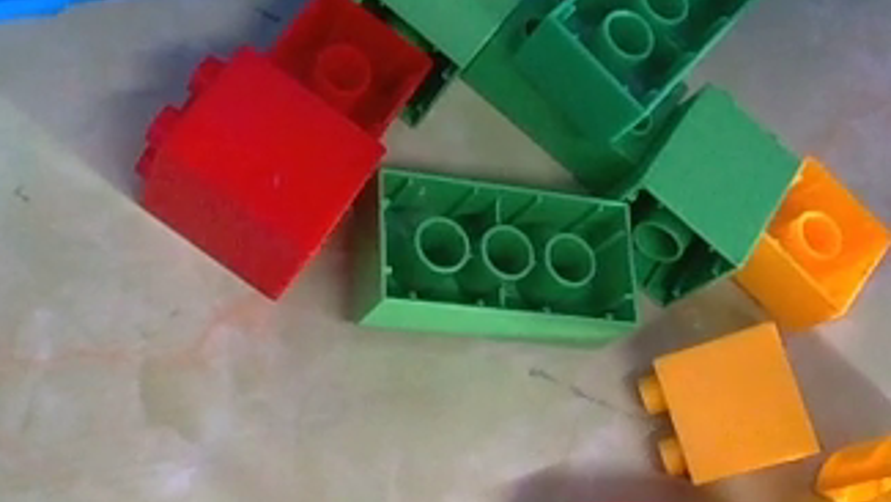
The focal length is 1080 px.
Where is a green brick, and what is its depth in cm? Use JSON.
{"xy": [629, 34], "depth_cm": 25.3}
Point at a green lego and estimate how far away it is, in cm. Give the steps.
Location: (450, 253)
Opposite edges: (490, 337), (503, 184)
Span in the image = √((503 - 490)² + (337 - 184)²) = 154 px
Actual span ≈ 3.6 cm
Distance from the camera = focal length · actual span / span in the image = 1080 · 3.6 / 154 = 25.2 cm
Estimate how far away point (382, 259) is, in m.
0.232
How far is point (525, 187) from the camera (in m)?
0.250
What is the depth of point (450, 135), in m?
0.275
